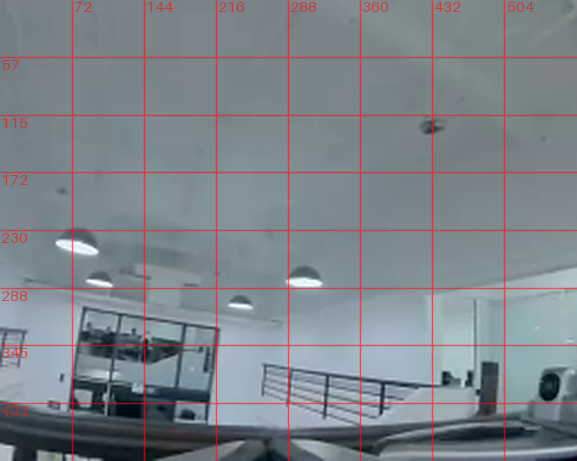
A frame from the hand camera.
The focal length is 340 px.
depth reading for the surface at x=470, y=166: 3.7 m
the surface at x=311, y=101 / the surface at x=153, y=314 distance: 5.9 m
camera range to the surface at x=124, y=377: 6.3 m
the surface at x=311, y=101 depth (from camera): 3.2 m
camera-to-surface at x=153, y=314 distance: 7.0 m
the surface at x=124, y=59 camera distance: 2.7 m
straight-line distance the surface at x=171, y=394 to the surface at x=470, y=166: 7.0 m
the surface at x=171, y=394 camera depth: 6.6 m
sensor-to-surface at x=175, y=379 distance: 6.7 m
